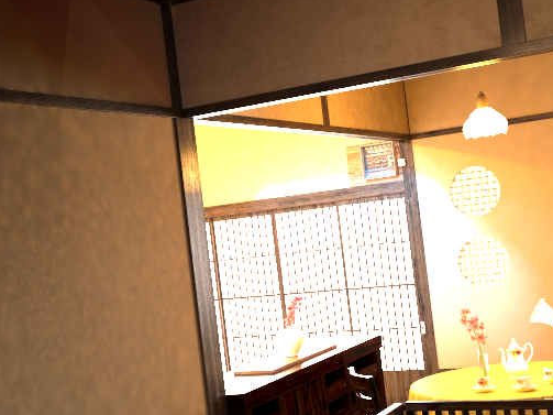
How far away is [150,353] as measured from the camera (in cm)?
457

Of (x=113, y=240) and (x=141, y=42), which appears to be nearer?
(x=113, y=240)

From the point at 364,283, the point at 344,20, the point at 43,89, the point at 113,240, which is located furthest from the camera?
the point at 364,283

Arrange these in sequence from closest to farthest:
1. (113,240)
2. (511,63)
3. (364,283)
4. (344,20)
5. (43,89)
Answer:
(43,89) → (113,240) → (344,20) → (511,63) → (364,283)

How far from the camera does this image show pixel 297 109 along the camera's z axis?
21.2 feet

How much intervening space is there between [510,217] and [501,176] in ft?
1.14

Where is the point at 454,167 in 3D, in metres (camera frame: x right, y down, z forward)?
(1.51, -0.34, 8.45)

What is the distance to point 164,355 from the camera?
4677 millimetres

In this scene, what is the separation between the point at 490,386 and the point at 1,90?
11.7 feet

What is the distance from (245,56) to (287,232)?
656 cm

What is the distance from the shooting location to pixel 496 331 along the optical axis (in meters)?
8.34

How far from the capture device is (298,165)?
29.7 feet

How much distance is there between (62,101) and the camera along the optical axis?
13.6 ft

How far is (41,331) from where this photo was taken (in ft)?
12.7

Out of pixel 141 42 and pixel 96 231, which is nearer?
pixel 96 231

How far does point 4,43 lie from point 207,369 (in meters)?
2.01

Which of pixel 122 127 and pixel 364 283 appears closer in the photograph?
pixel 122 127

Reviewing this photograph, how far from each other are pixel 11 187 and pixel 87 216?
0.50 metres

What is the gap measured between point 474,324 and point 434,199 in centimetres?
229

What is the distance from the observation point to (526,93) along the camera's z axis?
8.18 m

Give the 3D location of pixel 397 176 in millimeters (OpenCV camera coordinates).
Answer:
(1055, -268, 8659)

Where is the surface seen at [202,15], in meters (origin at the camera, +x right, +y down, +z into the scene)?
(-0.38, -0.98, 5.02)

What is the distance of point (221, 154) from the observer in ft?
30.8
